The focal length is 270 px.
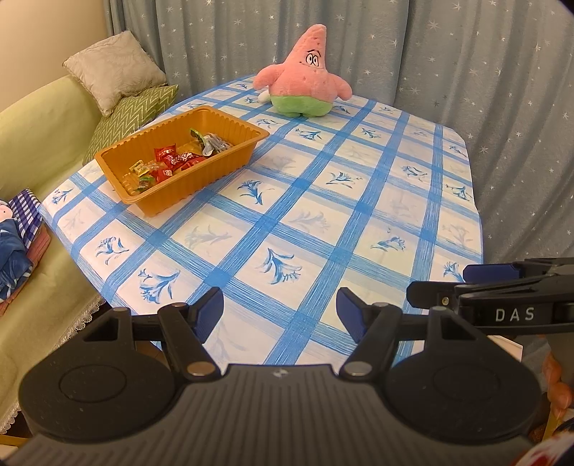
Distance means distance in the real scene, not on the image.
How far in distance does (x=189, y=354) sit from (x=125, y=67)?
1.451 m

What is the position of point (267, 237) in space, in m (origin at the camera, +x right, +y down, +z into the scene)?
(-0.019, 0.014, 0.382)

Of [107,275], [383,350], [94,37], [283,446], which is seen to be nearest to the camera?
[283,446]

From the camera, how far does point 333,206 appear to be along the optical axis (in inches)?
16.98

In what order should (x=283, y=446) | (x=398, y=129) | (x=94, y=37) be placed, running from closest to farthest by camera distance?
(x=283, y=446), (x=398, y=129), (x=94, y=37)

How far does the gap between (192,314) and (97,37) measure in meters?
1.858

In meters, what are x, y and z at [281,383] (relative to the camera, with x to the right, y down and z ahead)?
(0.000, 0.037, 0.056)

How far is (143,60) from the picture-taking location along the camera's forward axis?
1.083 meters

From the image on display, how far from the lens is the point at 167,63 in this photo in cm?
112.7

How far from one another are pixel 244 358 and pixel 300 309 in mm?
88

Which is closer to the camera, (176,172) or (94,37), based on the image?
(176,172)

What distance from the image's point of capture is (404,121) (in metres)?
0.700

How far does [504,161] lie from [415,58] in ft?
1.631

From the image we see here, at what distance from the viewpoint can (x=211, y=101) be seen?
0.720m

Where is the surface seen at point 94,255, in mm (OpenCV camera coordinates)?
(-288, 43, 340)

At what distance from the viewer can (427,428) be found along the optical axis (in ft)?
0.118

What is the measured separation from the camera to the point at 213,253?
0.356m

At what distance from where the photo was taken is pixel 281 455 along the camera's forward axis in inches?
1.38

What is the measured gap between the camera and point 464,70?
59.5 centimetres

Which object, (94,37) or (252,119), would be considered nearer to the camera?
(252,119)

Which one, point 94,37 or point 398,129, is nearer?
point 398,129

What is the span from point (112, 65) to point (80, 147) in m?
0.449

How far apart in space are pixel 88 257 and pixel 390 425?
435 millimetres
